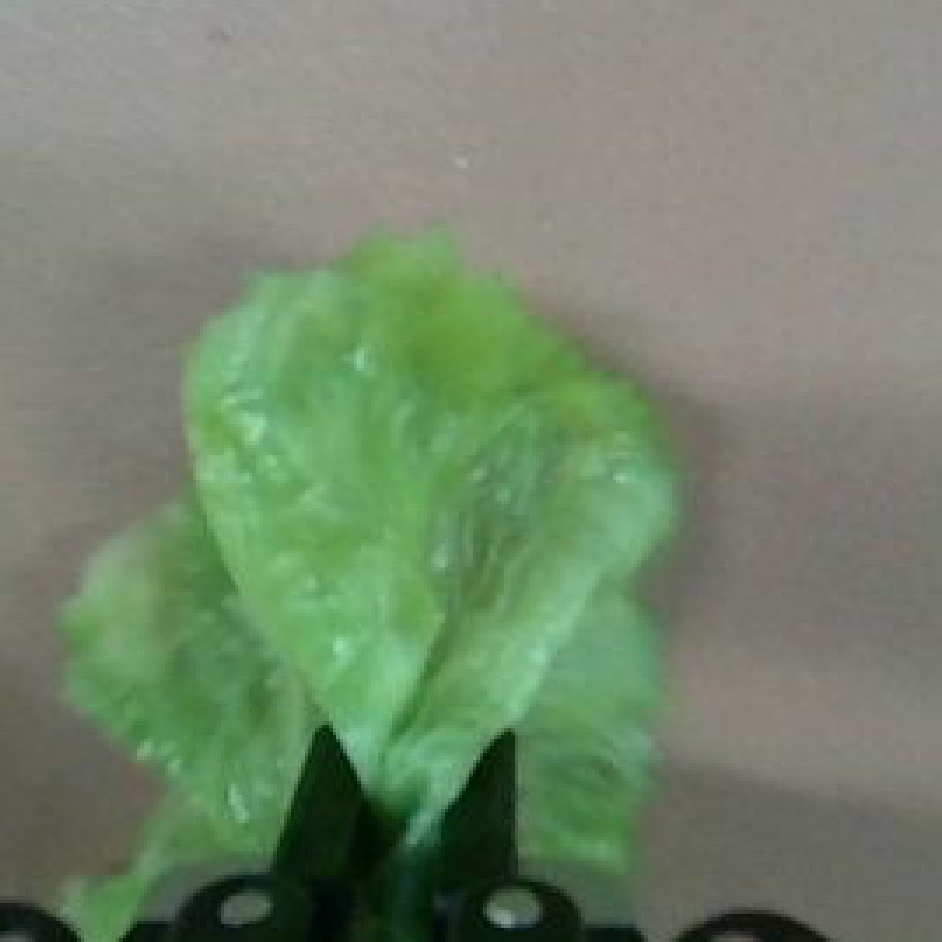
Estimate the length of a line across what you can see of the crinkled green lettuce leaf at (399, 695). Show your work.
Physical size ≈ 7.2 cm
Opposite edges: (152, 515), (627, 861)
Size in pixels = √((627 − 152)² + (861 − 515)²) = 588 px
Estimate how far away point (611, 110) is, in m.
0.17
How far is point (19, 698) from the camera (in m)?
0.18
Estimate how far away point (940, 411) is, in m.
0.17
